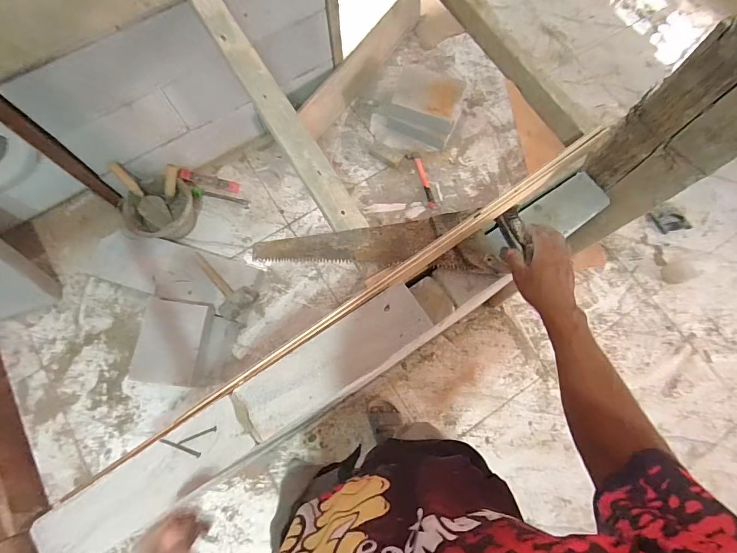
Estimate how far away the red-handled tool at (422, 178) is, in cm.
152.1
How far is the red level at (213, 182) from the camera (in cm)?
149.6
